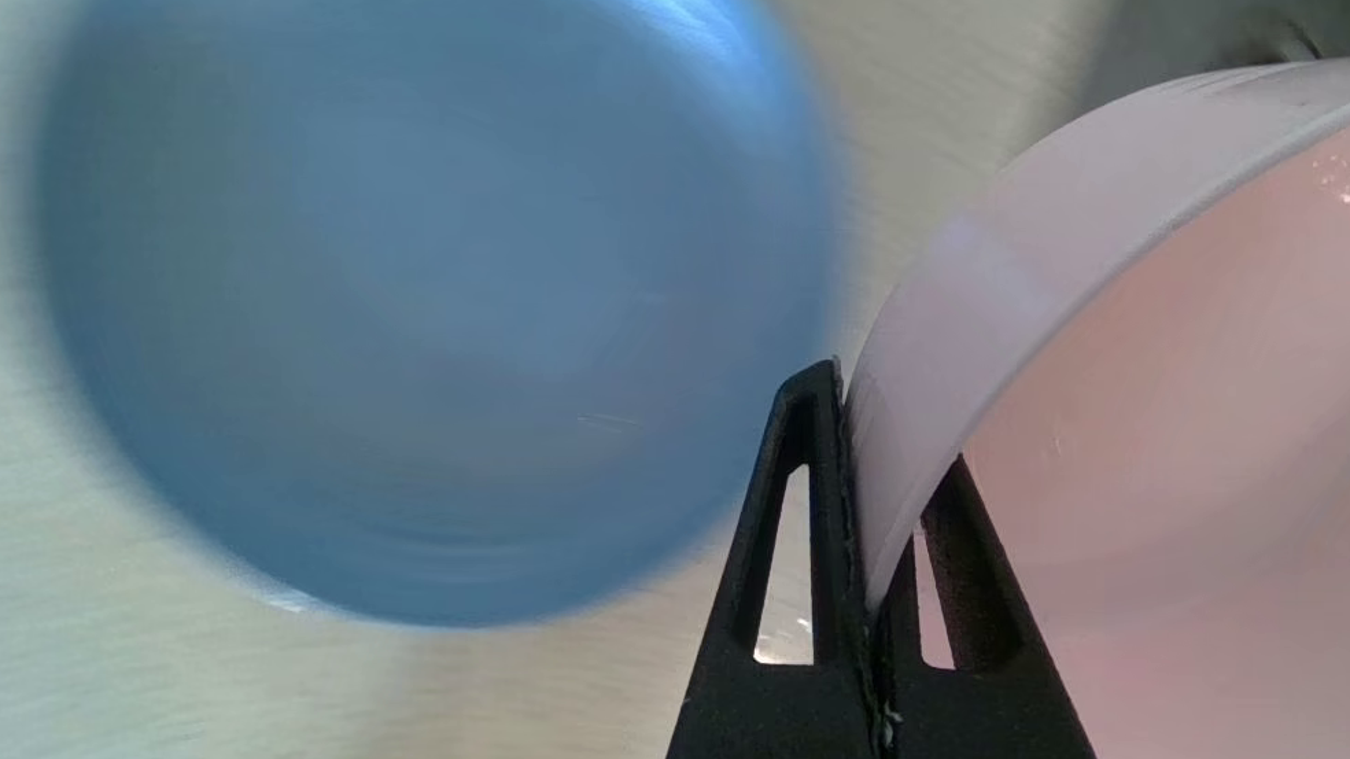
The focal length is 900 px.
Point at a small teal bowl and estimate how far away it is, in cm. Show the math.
Pixel: (439, 206)
Edge pixels: (41, 278), (838, 278)
Apparent size = 838 − 41 = 797 px
Physical size ≈ 21.6 cm
Depth = focal length × physical size ÷ apparent size = 900 × 21.6 ÷ 797 = 24.4 cm
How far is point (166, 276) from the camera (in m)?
0.237
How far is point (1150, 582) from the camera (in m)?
0.186
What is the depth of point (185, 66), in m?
0.223
